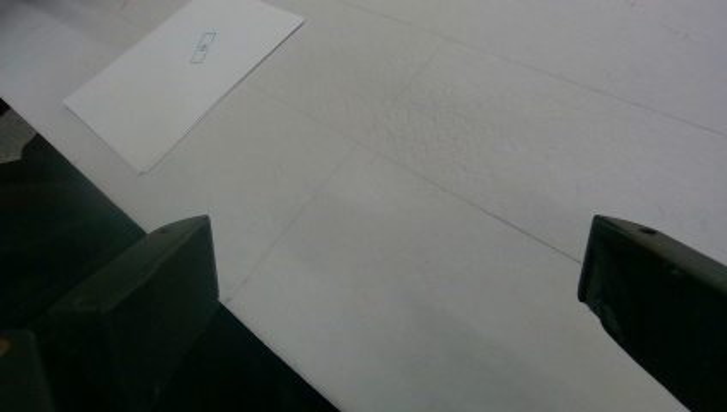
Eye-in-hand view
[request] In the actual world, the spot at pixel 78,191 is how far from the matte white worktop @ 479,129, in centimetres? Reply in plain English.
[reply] The Euclidean distance from the spot at pixel 78,191 to the matte white worktop @ 479,129 measures 24.2 cm.
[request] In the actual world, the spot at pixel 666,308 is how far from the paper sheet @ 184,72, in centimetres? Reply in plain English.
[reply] The Euclidean distance from the spot at pixel 666,308 to the paper sheet @ 184,72 measures 28.5 cm.
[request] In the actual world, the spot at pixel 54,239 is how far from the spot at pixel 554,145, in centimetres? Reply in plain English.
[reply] The Euclidean distance from the spot at pixel 54,239 to the spot at pixel 554,145 measures 28.1 cm.
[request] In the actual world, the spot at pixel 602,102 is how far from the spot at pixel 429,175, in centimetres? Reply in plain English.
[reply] The Euclidean distance from the spot at pixel 602,102 to the spot at pixel 429,175 measures 9.9 cm.
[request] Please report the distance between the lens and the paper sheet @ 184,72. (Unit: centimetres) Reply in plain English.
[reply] The camera sees the paper sheet @ 184,72 at a depth of 25.8 cm.
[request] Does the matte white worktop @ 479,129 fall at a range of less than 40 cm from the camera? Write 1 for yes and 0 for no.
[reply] 1
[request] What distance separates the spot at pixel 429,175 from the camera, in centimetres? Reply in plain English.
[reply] The range from the camera to the spot at pixel 429,175 is 19.0 cm.
